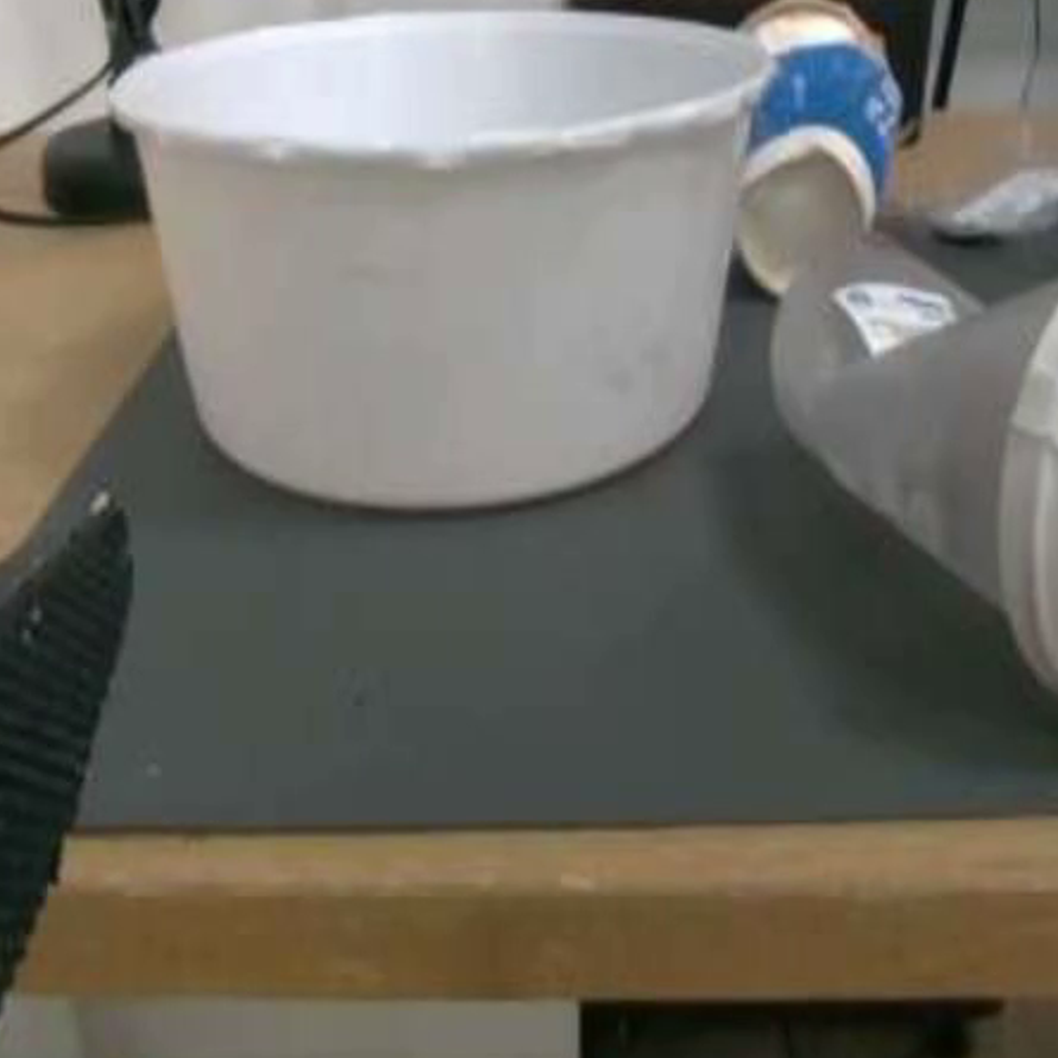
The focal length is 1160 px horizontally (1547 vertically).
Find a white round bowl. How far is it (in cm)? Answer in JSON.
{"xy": [445, 231], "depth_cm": 30.2}
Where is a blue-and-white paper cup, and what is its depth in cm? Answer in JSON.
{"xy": [816, 172], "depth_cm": 46.6}
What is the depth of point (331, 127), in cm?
48.1
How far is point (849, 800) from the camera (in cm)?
23.0
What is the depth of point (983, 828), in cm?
22.2
